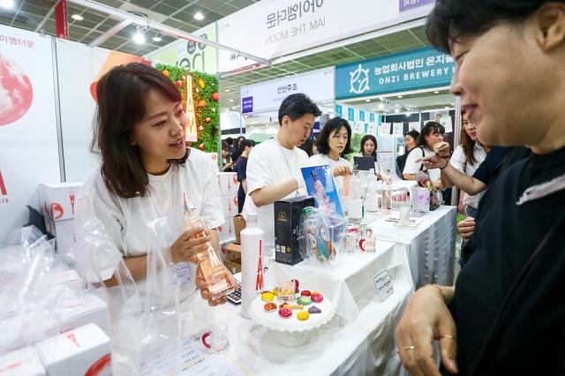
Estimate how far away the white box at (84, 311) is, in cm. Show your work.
Endpoints: (60, 313), (108, 313)
Real size: about 9.5 cm
Size in the image = 108 - 60 = 48 px
Focal length: about 310 px
Distance from the camera = focal length * real size / size in the image = 310 * 9.5 / 48 = 61.4 cm
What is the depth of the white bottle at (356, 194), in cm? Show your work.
Endpoints: (355, 174), (355, 219)
Real size: about 28.6 cm
Size in the image = 219 - 174 = 45 px
Distance from the camera = focal length * real size / size in the image = 310 * 28.6 / 45 = 197.0 cm
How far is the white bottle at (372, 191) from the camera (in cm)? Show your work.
Endpoints: (372, 169), (369, 212)
Real size: about 32.9 cm
Size in the image = sqrt((372 - 369)^2 + (212 - 169)^2) = 43 px
Distance from the camera = focal length * real size / size in the image = 310 * 32.9 / 43 = 237.2 cm
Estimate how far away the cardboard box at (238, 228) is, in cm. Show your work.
Endpoints: (236, 215), (239, 244)
Real size: about 27.0 cm
Size in the image = sqrt((239 - 236)^2 + (244 - 215)^2) = 29 px
Distance from the camera = focal length * real size / size in the image = 310 * 27.0 / 29 = 288.6 cm
